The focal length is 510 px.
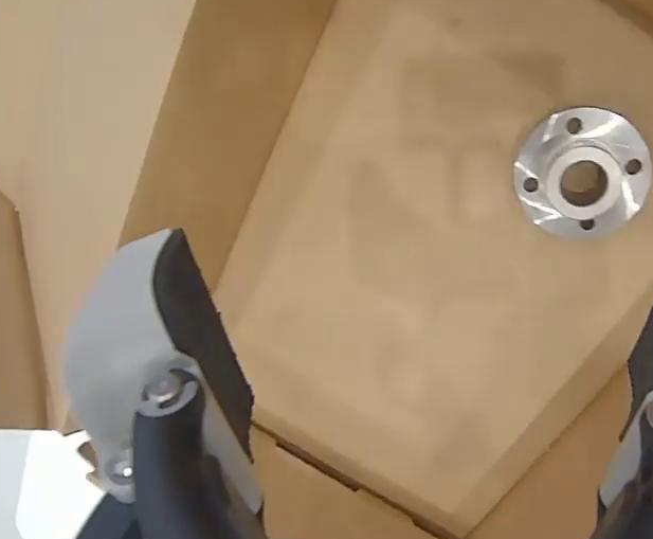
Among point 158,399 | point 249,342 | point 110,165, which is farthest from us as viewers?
point 249,342

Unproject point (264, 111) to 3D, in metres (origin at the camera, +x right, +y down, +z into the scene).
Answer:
(-0.027, -0.070, 0.231)

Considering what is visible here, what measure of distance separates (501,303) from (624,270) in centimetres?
5.8

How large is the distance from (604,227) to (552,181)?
0.031m

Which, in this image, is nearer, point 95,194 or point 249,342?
point 95,194

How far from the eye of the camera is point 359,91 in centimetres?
22.6

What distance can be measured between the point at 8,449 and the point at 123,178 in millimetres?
1680

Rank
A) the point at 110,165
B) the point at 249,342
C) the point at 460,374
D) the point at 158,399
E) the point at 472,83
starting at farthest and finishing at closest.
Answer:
the point at 249,342 > the point at 460,374 > the point at 110,165 > the point at 472,83 > the point at 158,399

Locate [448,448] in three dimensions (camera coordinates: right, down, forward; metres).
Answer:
(0.067, 0.100, 0.274)

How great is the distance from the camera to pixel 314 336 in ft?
0.920

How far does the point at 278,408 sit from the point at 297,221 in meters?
0.116

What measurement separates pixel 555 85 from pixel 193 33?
13.8 cm

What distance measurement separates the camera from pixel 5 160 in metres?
0.409

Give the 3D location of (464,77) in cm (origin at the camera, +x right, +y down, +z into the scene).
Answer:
(5.7, -8.1, 20.5)

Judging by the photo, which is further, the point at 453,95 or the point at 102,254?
the point at 102,254

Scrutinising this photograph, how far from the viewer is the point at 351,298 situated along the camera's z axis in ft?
0.866

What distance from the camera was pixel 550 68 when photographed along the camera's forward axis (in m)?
0.190

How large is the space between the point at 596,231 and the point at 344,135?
12.1 centimetres

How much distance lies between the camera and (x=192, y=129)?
210 millimetres

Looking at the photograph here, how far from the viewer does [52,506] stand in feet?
1.401

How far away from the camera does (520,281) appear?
226 mm

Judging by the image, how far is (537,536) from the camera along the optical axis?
0.231 metres

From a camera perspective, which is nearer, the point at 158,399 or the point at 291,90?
the point at 158,399
